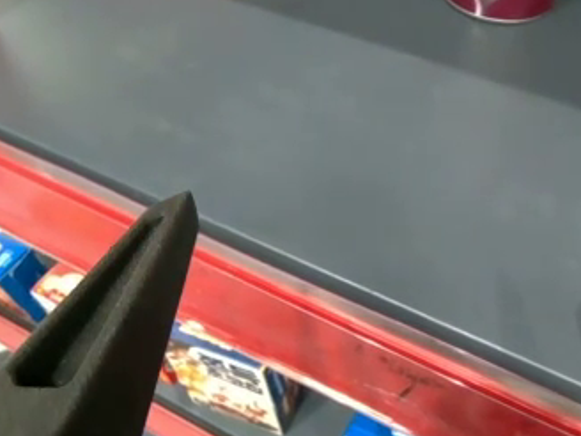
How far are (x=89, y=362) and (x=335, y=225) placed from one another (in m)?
0.185

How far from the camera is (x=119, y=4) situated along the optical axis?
367mm

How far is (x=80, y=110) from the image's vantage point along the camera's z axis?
0.314 meters

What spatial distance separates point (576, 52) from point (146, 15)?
25.1 cm

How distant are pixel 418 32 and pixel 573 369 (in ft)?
0.691

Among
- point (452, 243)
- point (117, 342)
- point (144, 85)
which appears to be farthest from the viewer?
point (144, 85)

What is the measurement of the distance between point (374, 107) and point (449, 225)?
0.081 m

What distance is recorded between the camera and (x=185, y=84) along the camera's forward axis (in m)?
0.320

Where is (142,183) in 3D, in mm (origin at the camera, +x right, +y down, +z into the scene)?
(-67, -16, 283)

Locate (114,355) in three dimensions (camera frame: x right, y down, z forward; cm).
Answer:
(-2.4, 1.9, 8.6)

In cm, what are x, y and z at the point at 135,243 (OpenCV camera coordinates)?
(-2.6, 0.4, 10.6)

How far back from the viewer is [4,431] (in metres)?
0.073

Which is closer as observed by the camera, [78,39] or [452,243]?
[452,243]

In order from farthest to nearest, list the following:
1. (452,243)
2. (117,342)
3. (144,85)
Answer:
(144,85) > (452,243) > (117,342)

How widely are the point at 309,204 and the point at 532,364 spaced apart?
119mm

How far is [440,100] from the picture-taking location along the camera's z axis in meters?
0.301

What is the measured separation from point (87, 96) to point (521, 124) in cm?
22.4

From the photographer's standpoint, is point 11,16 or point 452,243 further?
point 11,16

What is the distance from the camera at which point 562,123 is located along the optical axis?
286mm

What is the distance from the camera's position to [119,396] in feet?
0.288

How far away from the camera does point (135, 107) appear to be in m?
0.313

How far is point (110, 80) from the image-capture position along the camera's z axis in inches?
12.85

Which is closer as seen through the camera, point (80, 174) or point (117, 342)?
point (117, 342)
